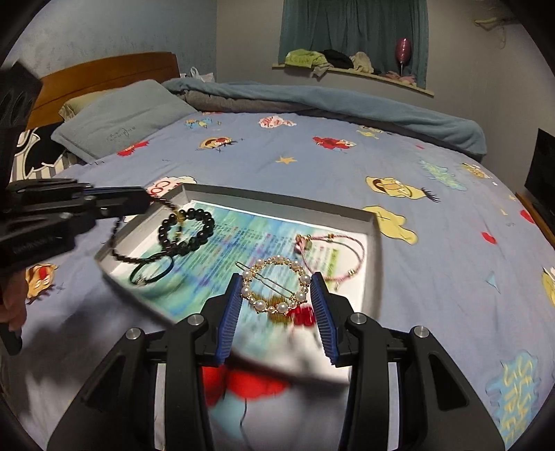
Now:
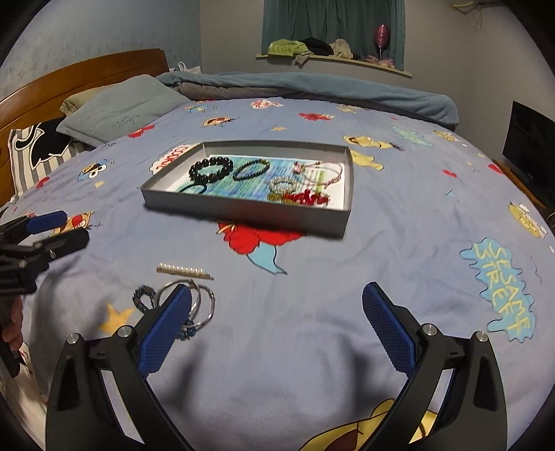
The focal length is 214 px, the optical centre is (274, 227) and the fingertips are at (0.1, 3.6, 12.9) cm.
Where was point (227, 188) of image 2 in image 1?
[199, 269]
